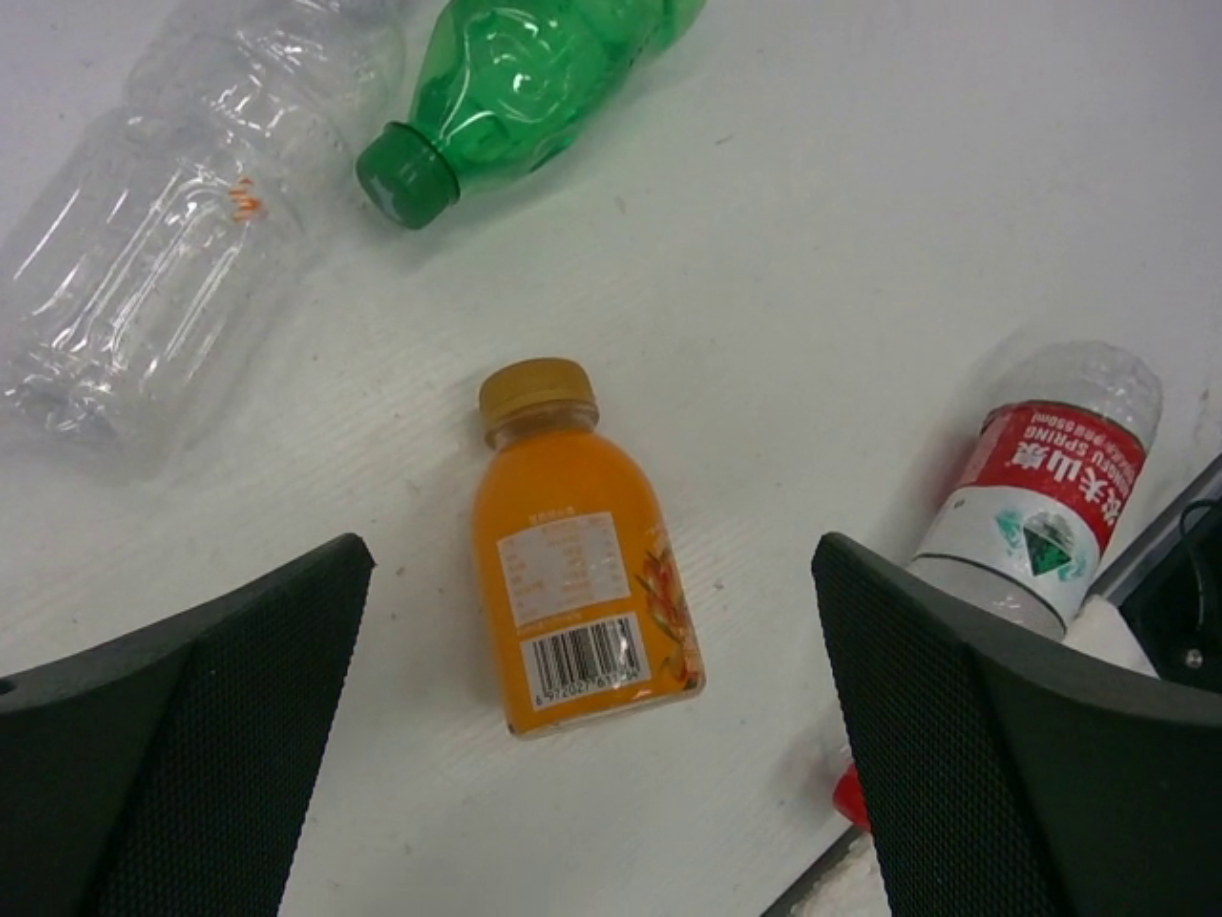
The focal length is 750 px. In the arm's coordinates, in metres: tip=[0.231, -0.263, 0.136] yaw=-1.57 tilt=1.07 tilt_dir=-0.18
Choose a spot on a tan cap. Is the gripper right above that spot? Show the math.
Tan cap: at (548, 381)
Spot straight below the gripper: (512, 596)
Error right in the picture ≈ 0.012 m
Error up in the picture ≈ 0.071 m
Picture right, in the arm's axes = (cos(yaw), sin(yaw)) = (cos(-1.57), sin(-1.57)) = (0.001, -1.000)
Picture up, in the arm's axes = (-sin(yaw), cos(yaw)) = (1.000, 0.001)
Move = error right × picture right + error up × picture up = 0.012 × (0.001, -1.000) + 0.071 × (1.000, 0.001) = (0.071, -0.012) m
Target = tip + move = (0.231, -0.263) + (0.071, -0.012) = (0.302, -0.275) m
Length of the move = √(0.071² + (-0.012)²) = 0.072 m
Lined up (within 0.02 m)? 0.072 ≥ 0.02, so no
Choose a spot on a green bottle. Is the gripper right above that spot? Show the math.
Green bottle: at (516, 75)
Spot straight below the gripper: (512, 596)
Error right in the picture ≈ -0.005 m
Error up in the picture ≈ 0.170 m
Picture right, in the arm's axes = (cos(yaw), sin(yaw)) = (cos(-1.57), sin(-1.57)) = (0.001, -1.000)
Picture up, in the arm's axes = (-sin(yaw), cos(yaw)) = (1.000, 0.001)
Move = error right × picture right + error up × picture up = -0.005 × (0.001, -1.000) + 0.170 × (1.000, 0.001) = (0.170, 0.005) m
Target = tip + move = (0.231, -0.263) + (0.170, 0.005) = (0.401, -0.258) m
Length of the move = √(0.170² + 0.005²) = 0.170 m
Lined up (within 0.02 m)? 0.170 ≥ 0.02, so no
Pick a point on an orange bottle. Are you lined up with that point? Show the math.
Orange bottle: at (575, 558)
Spot straight below the gripper: (512, 596)
Error right in the picture ≈ 0.016 m
Error up in the picture ≈ 0.011 m
Picture right, in the arm's axes = (cos(yaw), sin(yaw)) = (cos(-1.57), sin(-1.57)) = (0.001, -1.000)
Picture up, in the arm's axes = (-sin(yaw), cos(yaw)) = (1.000, 0.001)
Move = error right × picture right + error up × picture up = 0.016 × (0.001, -1.000) + 0.011 × (1.000, 0.001) = (0.011, -0.016) m
Target = tip + move = (0.231, -0.263) + (0.011, -0.016) = (0.242, -0.279) m
Length of the move = √(0.011² + (-0.016)²) = 0.019 m
Lined up (within 0.02 m)? 0.019 < 0.02, so yes
